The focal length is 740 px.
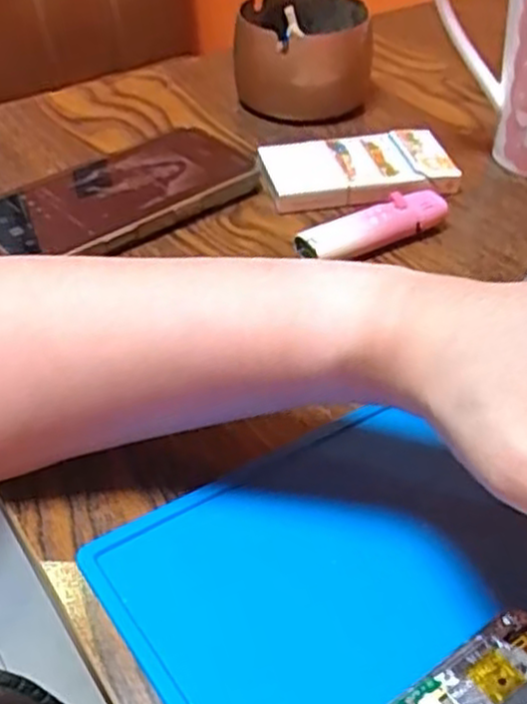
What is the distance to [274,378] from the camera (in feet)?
0.753

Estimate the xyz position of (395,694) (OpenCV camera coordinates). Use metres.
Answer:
(0.040, 0.103, 0.205)

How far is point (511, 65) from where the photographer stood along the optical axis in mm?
436

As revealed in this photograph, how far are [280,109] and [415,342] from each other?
0.358m

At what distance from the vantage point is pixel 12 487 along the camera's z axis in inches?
10.81

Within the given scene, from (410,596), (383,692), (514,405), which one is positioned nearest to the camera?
(514,405)

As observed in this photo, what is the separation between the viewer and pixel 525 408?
0.590 ft

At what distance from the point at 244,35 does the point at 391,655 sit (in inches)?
16.27

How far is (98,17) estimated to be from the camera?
1417mm

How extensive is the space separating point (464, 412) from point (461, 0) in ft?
1.987

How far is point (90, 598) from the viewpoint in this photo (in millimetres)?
237

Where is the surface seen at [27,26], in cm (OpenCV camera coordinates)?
(-39.2, -52.1, 137.3)

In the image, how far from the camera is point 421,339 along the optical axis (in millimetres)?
205

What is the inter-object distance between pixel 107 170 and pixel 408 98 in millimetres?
223

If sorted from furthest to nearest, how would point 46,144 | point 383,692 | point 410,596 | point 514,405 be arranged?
point 46,144, point 410,596, point 383,692, point 514,405

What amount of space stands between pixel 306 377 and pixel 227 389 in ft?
0.089

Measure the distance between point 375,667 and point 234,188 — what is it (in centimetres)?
29.3

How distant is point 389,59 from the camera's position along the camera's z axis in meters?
0.581

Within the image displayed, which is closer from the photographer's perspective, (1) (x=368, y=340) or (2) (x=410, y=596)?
(1) (x=368, y=340)

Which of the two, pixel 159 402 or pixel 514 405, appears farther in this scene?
pixel 159 402

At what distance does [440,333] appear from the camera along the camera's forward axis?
20.3 centimetres

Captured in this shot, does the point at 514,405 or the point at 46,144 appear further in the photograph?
the point at 46,144

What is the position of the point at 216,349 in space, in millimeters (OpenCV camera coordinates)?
(-14, 1, 229)
